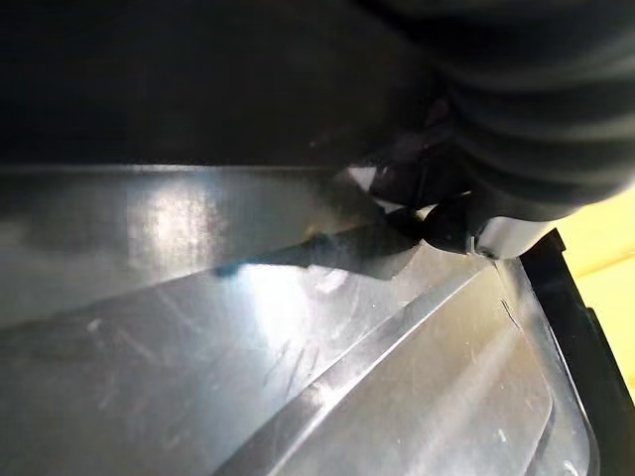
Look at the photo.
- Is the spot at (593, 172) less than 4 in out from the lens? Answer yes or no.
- yes
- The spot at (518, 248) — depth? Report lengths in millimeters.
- The camera is 89 mm from the spot at (518, 248).
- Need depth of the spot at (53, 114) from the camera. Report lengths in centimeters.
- Around 4.6 cm.
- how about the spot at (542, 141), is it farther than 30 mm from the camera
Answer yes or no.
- yes
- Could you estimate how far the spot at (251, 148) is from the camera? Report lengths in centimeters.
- Depth: 7.1 cm.
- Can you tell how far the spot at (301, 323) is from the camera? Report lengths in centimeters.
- Close to 7.4 cm.
